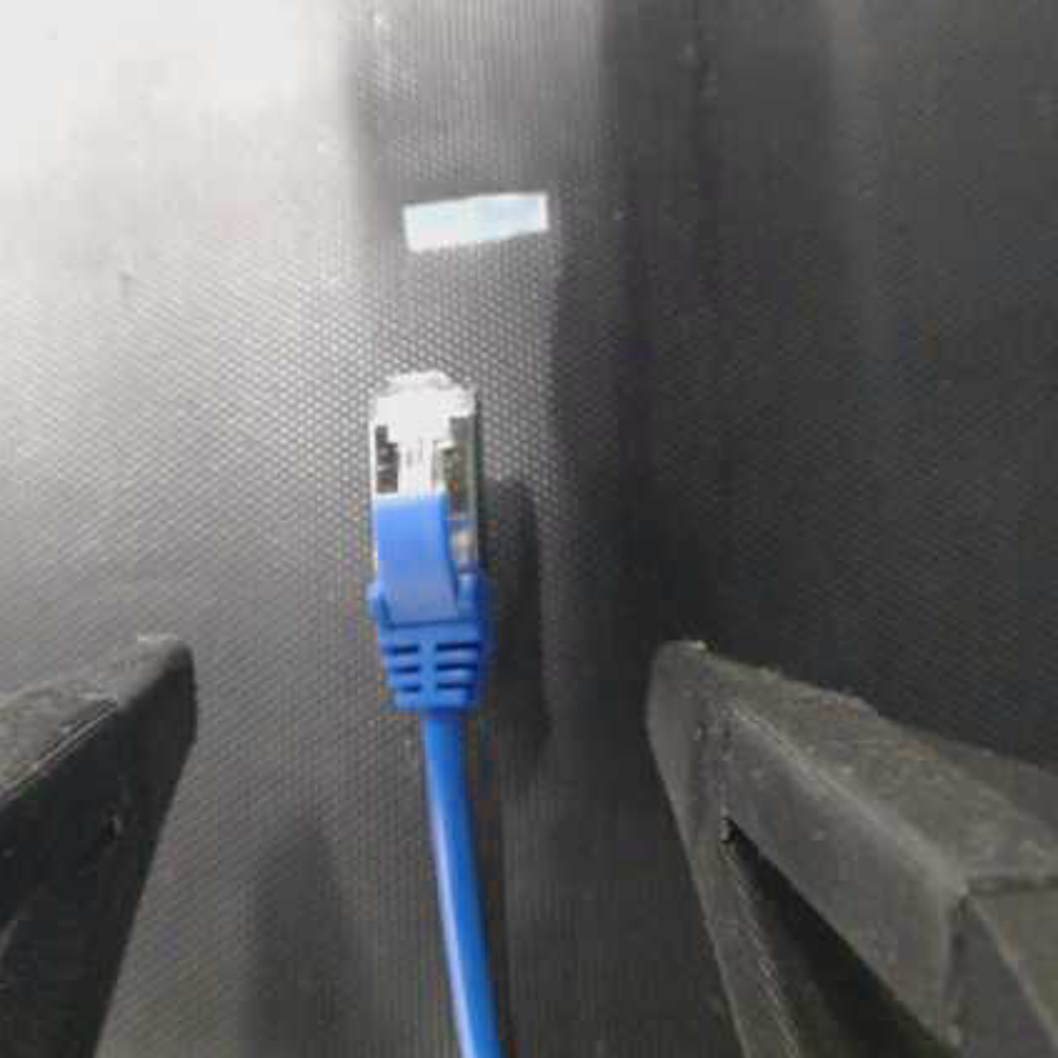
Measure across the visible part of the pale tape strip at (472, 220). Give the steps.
Real span ≈ 1.8 cm
Endpoints: (403, 230), (549, 210)
Span in pixels = √((549 − 403)² + (230 − 210)²) = 147 px
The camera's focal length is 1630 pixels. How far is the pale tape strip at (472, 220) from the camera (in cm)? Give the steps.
Depth = focal length × real span ÷ span in pixels = 1630 × 1.8 ÷ 147 = 20.0 cm
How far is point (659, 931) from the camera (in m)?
0.177
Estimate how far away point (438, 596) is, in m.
0.158
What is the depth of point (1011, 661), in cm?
17.7
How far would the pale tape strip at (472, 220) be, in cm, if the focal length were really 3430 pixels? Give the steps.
Depth = focal length × real span ÷ span in pixels = 3430 × 1.8 ÷ 147 = 42.0 cm
